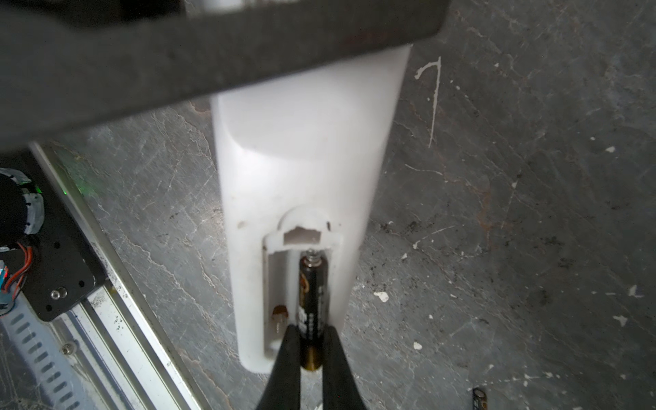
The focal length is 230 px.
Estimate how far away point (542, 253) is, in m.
0.194
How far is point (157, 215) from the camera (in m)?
0.215
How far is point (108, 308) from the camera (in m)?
0.223
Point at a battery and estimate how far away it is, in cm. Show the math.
Location: (313, 265)
Endpoints: (297, 309), (326, 310)
Apparent span = √((326 - 297)² + (310 - 309)²) = 29 px
Real span ≈ 1.0 cm
Depth = focal length × real span / apparent span = 230 × 1.0 / 29 = 7.9 cm
